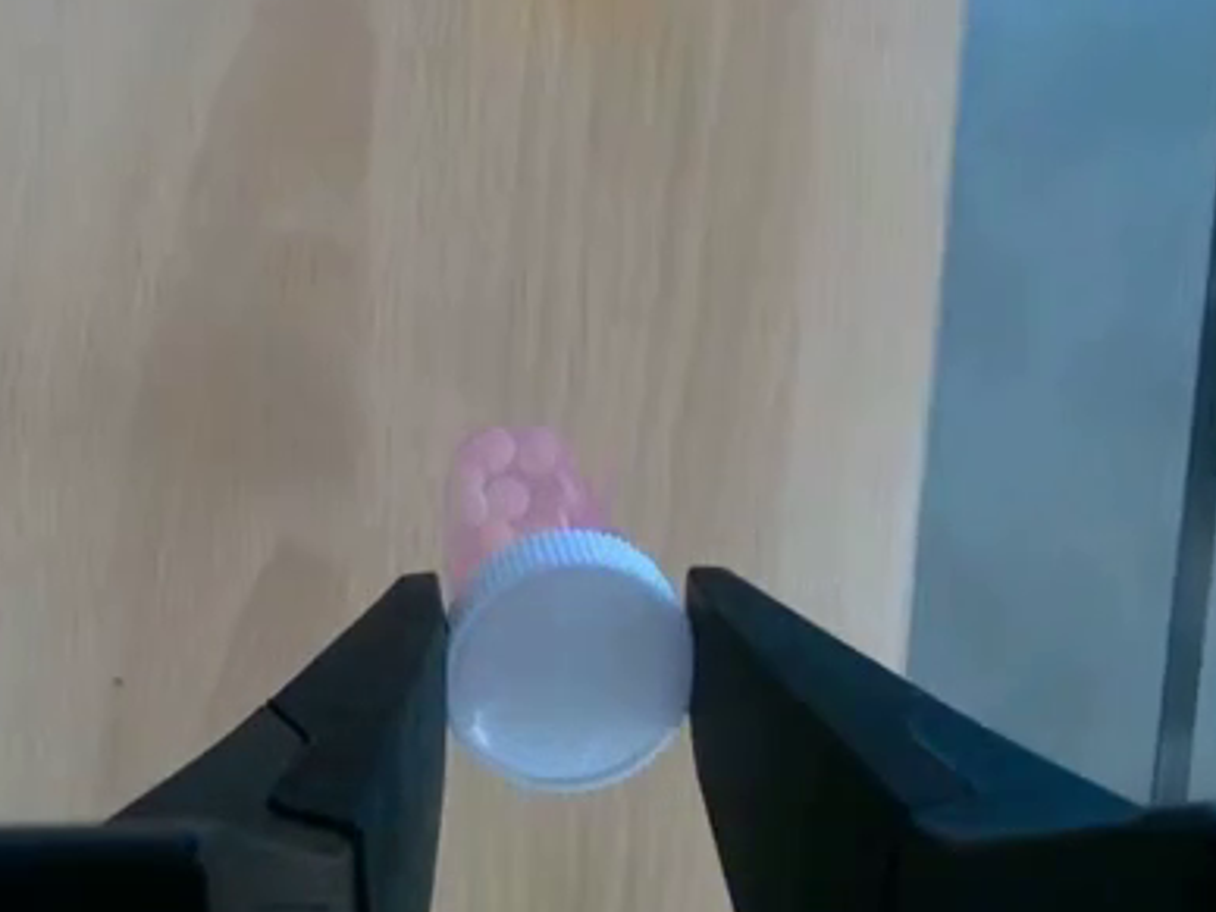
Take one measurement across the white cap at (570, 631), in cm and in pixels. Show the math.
Actual size ≈ 2.7 cm
Edge pixels: (570, 531), (570, 791)
Size in pixels = 791 − 531 = 260 px
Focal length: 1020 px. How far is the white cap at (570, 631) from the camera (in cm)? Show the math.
Distance from the camera = focal length × actual size / size in pixels = 1020 × 2.7 / 260 = 10.6 cm
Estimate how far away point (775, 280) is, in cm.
19.0
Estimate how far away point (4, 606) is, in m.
0.160
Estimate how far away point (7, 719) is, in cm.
16.2
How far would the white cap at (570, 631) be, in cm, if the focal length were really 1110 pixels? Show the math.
Distance from the camera = focal length × actual size / size in pixels = 1110 × 2.7 / 260 = 11.5 cm
